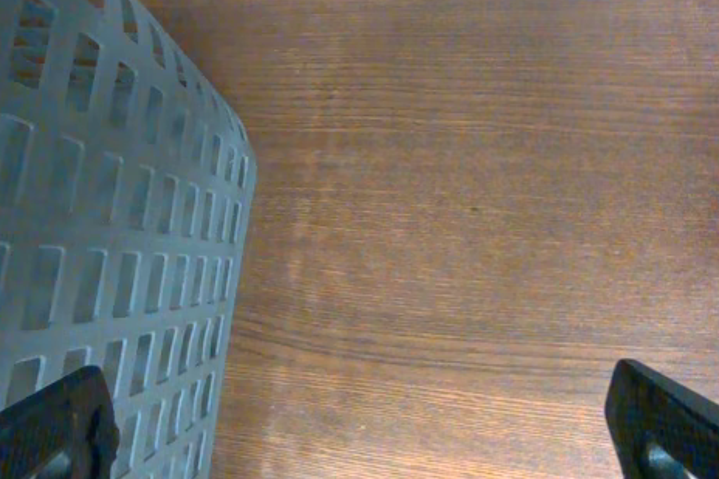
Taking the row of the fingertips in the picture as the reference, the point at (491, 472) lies below it.
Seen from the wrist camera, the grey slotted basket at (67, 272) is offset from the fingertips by 10.1 cm left.
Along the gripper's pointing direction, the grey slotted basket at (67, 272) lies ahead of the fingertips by 7.5 cm.
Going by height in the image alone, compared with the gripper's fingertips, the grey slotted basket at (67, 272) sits higher.
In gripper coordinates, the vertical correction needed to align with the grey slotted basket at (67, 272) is 2.2 cm down.
